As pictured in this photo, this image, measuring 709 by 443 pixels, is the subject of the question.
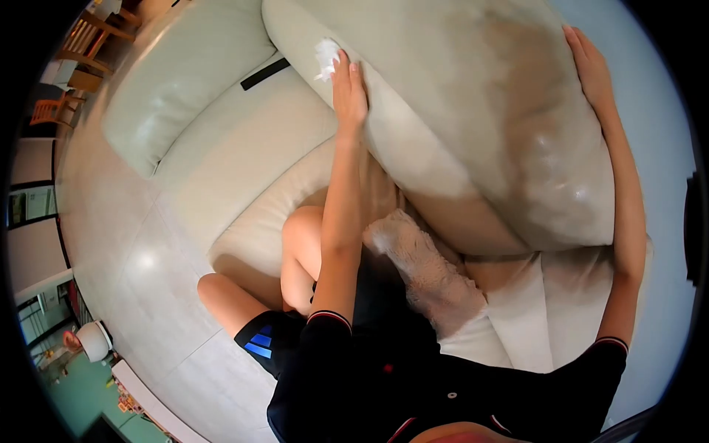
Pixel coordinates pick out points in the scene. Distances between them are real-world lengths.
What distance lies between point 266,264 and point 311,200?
0.661 feet

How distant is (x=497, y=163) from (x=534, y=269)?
32.3 cm

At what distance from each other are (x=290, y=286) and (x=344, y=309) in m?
0.22

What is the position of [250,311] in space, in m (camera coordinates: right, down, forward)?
(-0.249, 0.196, 0.477)

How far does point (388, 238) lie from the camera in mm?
495

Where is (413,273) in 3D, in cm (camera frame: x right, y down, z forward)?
(13.6, 10.4, 51.0)

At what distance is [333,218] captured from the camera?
0.40 m

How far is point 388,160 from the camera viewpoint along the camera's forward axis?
18.62 inches

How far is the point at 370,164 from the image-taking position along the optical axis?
21.66 inches

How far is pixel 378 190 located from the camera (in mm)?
562

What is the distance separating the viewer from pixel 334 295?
1.137ft

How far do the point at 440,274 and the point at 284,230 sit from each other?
37.4cm

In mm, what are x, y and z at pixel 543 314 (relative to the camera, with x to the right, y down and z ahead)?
(481, 218, 401)

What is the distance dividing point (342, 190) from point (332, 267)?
0.14 meters

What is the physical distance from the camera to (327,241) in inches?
15.64

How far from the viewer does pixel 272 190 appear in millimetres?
546

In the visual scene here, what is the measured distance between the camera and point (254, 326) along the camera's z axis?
468 millimetres
